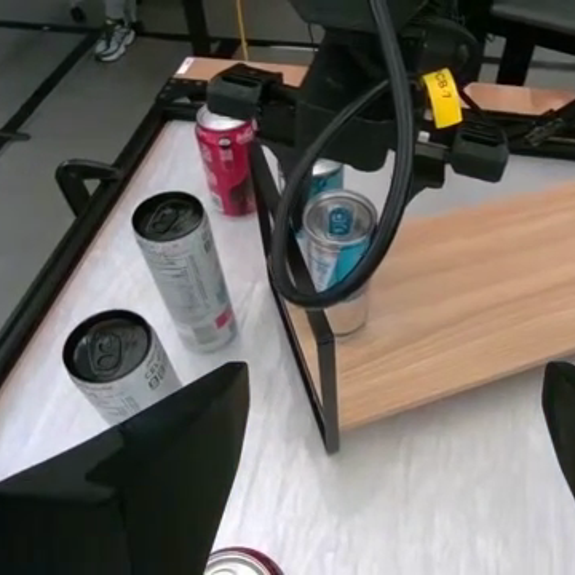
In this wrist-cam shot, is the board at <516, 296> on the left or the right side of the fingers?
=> right
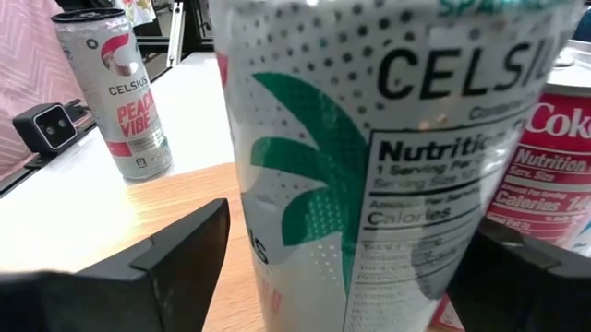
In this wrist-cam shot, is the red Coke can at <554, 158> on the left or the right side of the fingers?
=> right
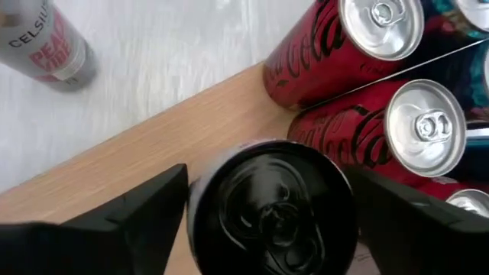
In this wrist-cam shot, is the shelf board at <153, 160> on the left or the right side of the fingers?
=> left
